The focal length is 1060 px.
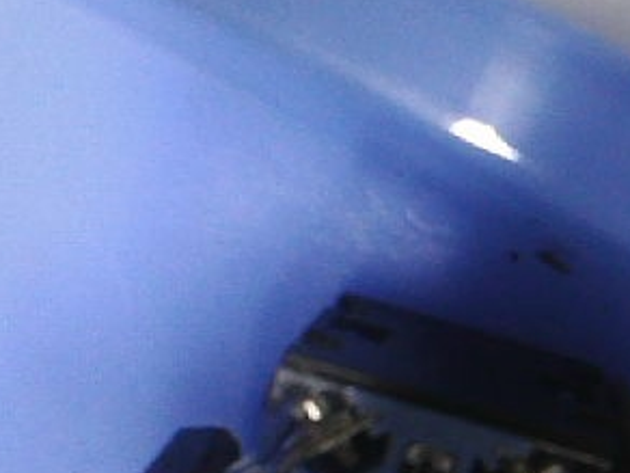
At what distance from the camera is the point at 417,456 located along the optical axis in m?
0.10

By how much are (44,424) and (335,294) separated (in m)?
0.04

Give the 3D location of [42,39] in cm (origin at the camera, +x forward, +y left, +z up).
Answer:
(13.0, 3.2, 2.3)

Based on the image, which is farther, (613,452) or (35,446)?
(35,446)

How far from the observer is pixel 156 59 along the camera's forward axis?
12.7cm

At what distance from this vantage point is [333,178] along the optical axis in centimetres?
12.4

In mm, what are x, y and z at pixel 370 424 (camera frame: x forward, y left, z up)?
(101, -5, -18)

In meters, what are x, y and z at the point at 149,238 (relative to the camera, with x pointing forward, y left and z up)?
(0.131, 0.020, 0.000)

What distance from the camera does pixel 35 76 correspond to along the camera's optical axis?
0.13 m

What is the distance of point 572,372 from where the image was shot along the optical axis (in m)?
0.12

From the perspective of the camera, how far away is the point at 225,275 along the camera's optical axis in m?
0.13

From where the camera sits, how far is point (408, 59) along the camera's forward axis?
105 mm

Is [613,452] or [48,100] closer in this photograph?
[613,452]

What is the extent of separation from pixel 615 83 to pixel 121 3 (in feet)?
0.19

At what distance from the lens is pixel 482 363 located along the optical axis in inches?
4.43

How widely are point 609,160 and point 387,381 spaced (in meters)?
0.03

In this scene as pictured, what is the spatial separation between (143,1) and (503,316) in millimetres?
55

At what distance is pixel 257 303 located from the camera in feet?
0.42

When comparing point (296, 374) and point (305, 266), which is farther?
point (305, 266)

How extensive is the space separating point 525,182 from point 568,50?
0.57 inches

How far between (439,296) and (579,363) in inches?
0.71
